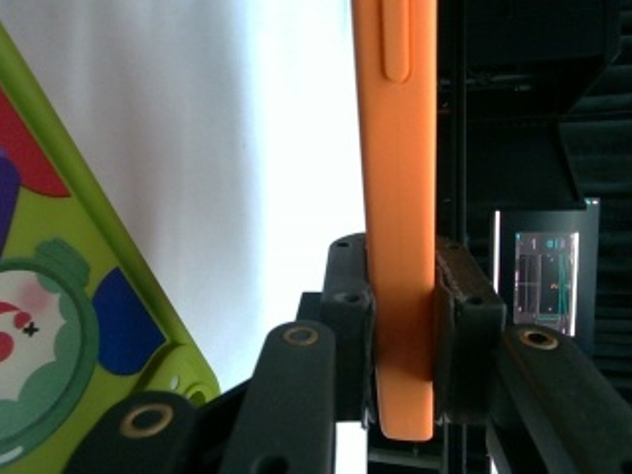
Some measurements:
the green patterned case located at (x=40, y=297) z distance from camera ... 9.4 cm
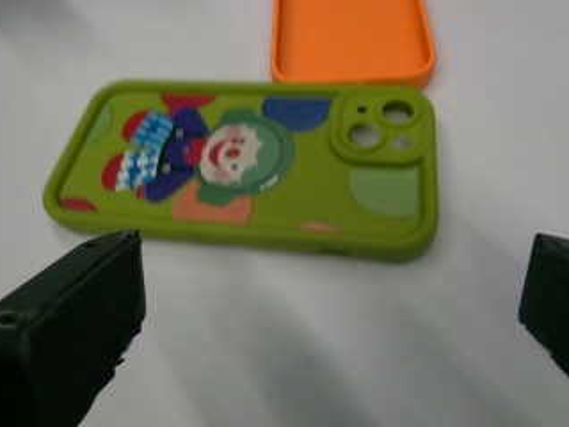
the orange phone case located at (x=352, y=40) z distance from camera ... 19.2 cm
